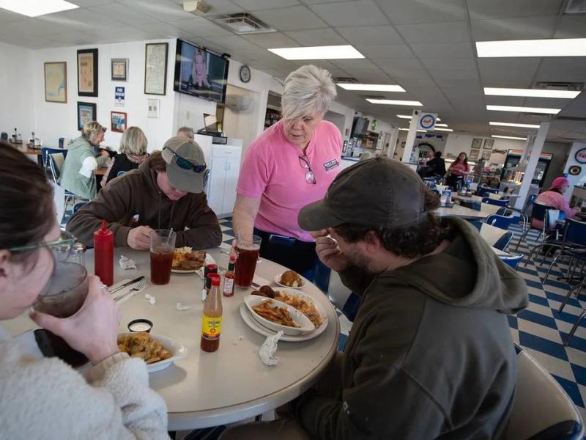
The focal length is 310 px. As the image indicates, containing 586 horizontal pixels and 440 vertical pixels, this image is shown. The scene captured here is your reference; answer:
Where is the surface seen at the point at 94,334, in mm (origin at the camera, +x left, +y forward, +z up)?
(412, 674, -240)

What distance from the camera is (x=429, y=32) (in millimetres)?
3476

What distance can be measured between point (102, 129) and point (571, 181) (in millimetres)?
17471

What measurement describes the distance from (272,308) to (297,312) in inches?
3.8

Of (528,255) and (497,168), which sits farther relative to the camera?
(497,168)

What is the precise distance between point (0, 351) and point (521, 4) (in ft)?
12.5

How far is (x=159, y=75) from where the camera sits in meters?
5.45

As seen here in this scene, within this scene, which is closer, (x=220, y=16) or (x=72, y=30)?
(x=220, y=16)

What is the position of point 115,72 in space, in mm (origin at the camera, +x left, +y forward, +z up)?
(3353, 6105, 2784)

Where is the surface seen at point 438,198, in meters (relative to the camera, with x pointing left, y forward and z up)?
(-0.45, 0.96, 0.07)

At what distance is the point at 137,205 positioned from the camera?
179 cm

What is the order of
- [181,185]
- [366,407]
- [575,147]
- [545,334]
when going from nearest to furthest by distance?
1. [366,407]
2. [181,185]
3. [545,334]
4. [575,147]

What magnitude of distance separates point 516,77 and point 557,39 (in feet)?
5.18

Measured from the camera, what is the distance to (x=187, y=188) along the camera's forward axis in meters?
1.62

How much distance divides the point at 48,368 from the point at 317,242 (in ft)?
3.19

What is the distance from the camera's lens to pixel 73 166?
4.02 meters

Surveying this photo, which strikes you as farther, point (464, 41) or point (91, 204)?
point (464, 41)

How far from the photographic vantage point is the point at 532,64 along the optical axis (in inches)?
160

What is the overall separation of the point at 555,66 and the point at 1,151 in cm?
560

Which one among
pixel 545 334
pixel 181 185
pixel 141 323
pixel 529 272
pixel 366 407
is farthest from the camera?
pixel 529 272

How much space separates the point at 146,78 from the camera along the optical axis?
567 cm

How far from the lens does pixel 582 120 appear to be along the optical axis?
7547mm

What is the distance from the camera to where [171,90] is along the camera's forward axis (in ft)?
17.6
